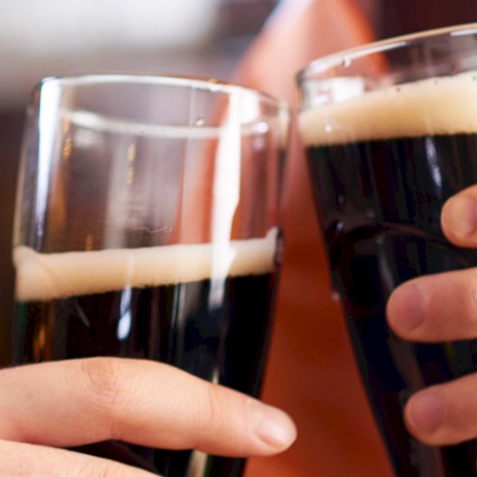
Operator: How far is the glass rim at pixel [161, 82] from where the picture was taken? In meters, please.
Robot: 0.402 meters
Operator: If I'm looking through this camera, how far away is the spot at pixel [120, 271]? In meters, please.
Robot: 0.399 meters
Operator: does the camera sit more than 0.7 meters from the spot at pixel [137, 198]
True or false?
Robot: false
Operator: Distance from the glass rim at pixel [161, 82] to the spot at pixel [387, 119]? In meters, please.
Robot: 0.075 meters
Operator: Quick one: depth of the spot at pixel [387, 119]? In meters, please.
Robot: 0.409 meters
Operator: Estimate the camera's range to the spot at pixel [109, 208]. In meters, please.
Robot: 0.402 meters
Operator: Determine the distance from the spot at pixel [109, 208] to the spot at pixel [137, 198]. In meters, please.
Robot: 0.010 meters
